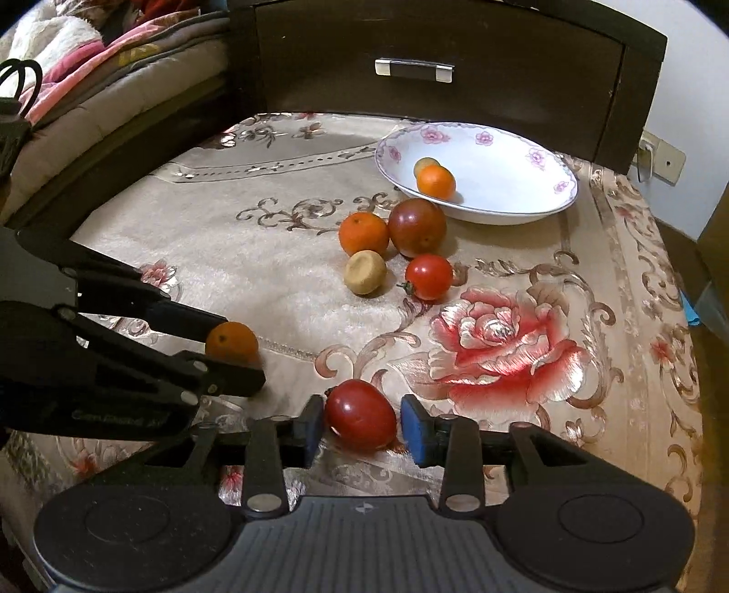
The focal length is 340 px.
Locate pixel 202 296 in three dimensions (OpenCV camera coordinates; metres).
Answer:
(-0.120, -0.018, 0.226)

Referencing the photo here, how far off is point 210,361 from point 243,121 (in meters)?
0.438

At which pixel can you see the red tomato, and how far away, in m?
[361,415], 0.132 m

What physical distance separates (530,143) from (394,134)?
0.144 m

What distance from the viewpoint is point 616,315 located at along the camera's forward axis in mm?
194

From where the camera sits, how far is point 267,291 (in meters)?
0.226

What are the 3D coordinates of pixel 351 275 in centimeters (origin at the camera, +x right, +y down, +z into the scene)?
(-1.0, -2.9, 21.1)

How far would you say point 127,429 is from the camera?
0.280 ft

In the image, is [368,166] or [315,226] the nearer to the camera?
[315,226]

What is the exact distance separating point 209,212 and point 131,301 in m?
0.173

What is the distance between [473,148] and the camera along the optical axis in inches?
12.48

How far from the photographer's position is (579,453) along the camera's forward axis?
0.067 metres

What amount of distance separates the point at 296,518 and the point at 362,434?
3.17 inches

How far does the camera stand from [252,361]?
0.181 m

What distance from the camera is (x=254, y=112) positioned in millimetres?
428

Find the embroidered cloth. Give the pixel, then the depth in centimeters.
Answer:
[255,274], 23.7 centimeters

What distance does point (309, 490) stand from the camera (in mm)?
147

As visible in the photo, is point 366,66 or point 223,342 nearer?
point 223,342
